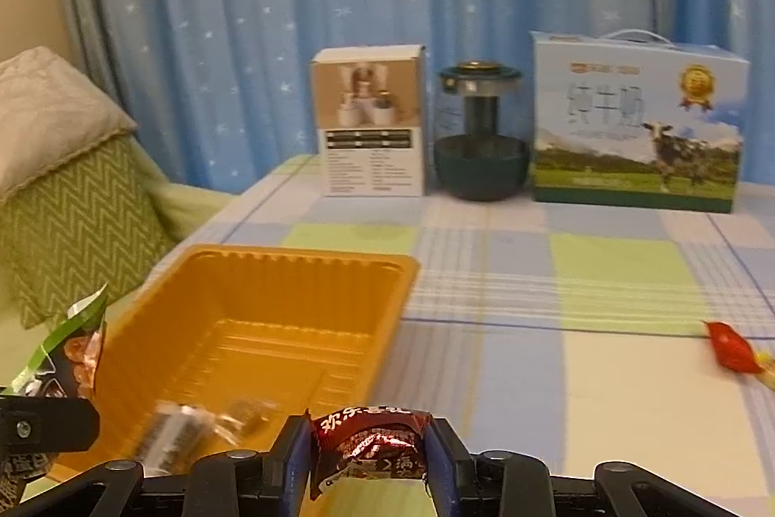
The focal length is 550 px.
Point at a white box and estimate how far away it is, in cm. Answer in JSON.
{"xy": [372, 123], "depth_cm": 66.0}
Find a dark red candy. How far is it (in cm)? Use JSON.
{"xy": [372, 440], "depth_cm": 13.6}
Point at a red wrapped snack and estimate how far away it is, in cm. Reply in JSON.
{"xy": [732, 349], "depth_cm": 36.3}
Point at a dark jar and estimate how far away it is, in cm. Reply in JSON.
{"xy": [478, 136], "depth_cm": 66.3}
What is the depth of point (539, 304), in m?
0.478
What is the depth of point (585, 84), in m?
0.570
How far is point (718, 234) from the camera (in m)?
0.551
